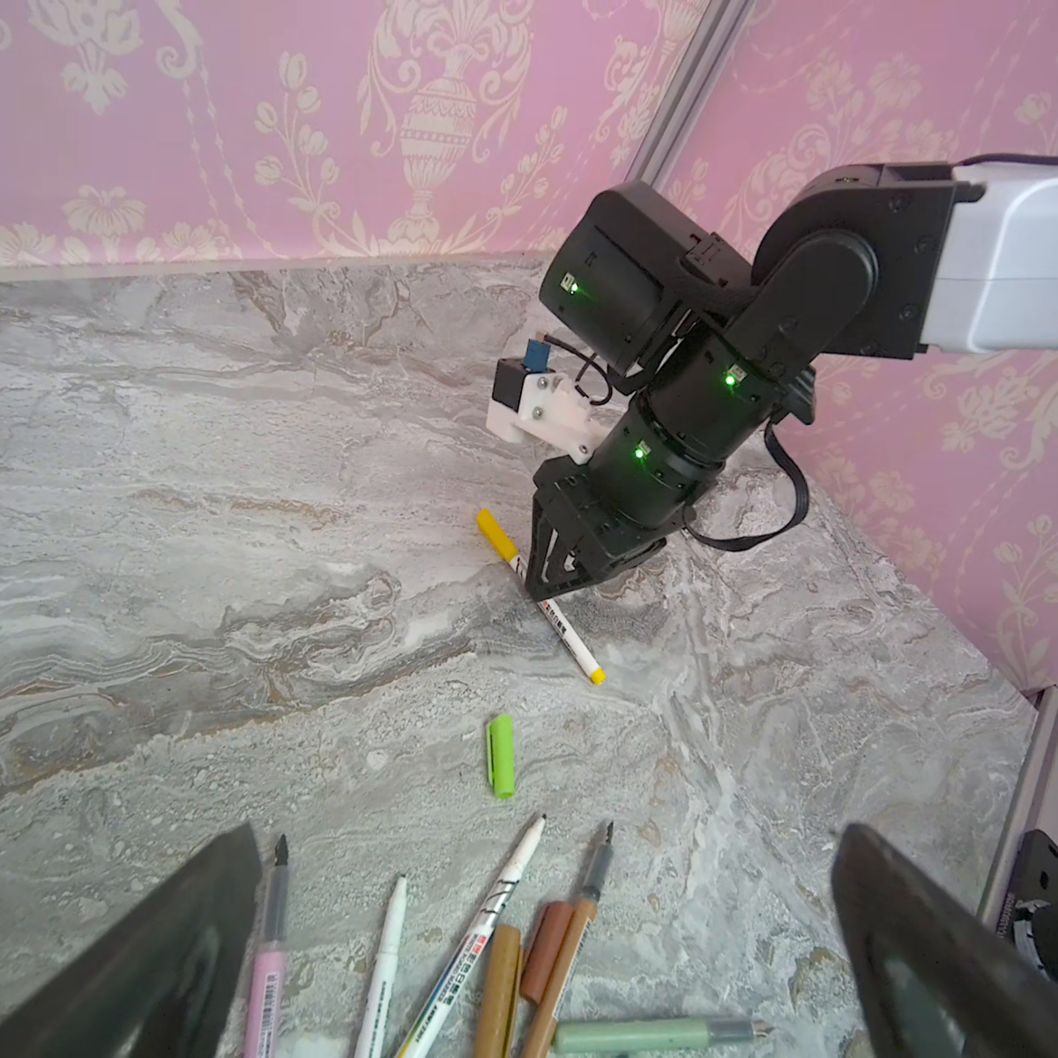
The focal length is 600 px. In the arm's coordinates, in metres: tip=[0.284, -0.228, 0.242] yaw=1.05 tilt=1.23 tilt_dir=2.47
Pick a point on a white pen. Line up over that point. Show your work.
White pen: at (466, 957)
Where the gripper would land: (326, 1013)
Offset right in the image ~ 0.057 m
Offset up in the image ~ 0.020 m
Image right, in the arm's axes = (cos(yaw), sin(yaw)) = (cos(1.05), sin(1.05)) = (0.498, 0.867)
Image up, in the arm's axes = (-sin(yaw), cos(yaw)) = (-0.867, 0.498)
Move = offset right * image right + offset up * image up = 0.057 * (0.498, 0.867) + 0.020 * (-0.867, 0.498) = (0.011, 0.059) m
Target = tip + move = (0.284, -0.228) + (0.011, 0.059) = (0.295, -0.169) m
Distance to move = sqrt(0.011**2 + 0.059**2) = 0.060 m
Already lined up (within 0.02 m)? 0.060 >= 0.02, so no
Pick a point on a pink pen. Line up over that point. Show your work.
Pink pen: at (272, 957)
Where the gripper would land: (326, 1013)
Offset right in the image ~ -0.026 m
Offset up in the image ~ 0.016 m
Image right, in the arm's axes = (cos(yaw), sin(yaw)) = (cos(1.05), sin(1.05)) = (0.498, 0.867)
Image up, in the arm's axes = (-sin(yaw), cos(yaw)) = (-0.867, 0.498)
Move = offset right * image right + offset up * image up = -0.026 * (0.498, 0.867) + 0.016 * (-0.867, 0.498) = (-0.027, -0.015) m
Target = tip + move = (0.284, -0.228) + (-0.027, -0.015) = (0.257, -0.243) m
Distance to move = sqrt((-0.027)**2 + (-0.015)**2) = 0.031 m
Already lined up (within 0.02 m)? 0.031 >= 0.02, so no
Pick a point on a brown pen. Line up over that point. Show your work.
Brown pen: at (578, 923)
Where the gripper would land: (326, 1013)
Offset right in the image ~ 0.114 m
Offset up in the image ~ 0.035 m
Image right, in the arm's axes = (cos(yaw), sin(yaw)) = (cos(1.05), sin(1.05)) = (0.498, 0.867)
Image up, in the arm's axes = (-sin(yaw), cos(yaw)) = (-0.867, 0.498)
Move = offset right * image right + offset up * image up = 0.114 * (0.498, 0.867) + 0.035 * (-0.867, 0.498) = (0.026, 0.116) m
Target = tip + move = (0.284, -0.228) + (0.026, 0.116) = (0.310, -0.112) m
Distance to move = sqrt(0.026**2 + 0.116**2) = 0.119 m
Already lined up (within 0.02 m)? 0.119 >= 0.02, so no
